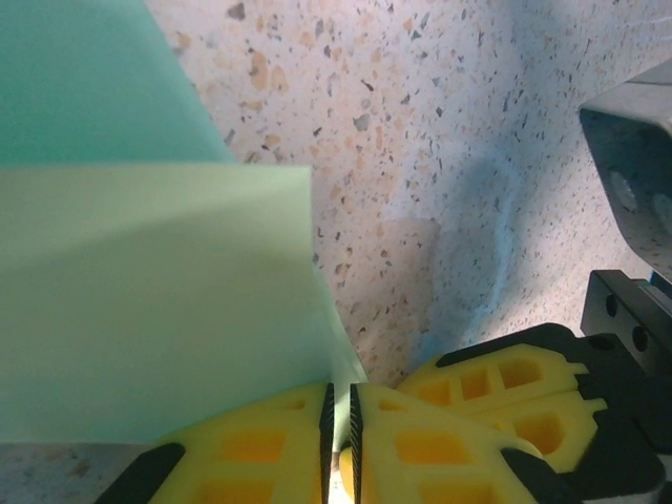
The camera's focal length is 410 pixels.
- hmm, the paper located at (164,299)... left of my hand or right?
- left
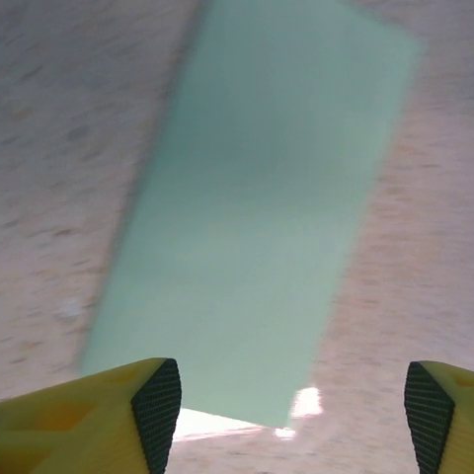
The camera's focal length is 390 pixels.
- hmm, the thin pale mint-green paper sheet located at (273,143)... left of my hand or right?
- left
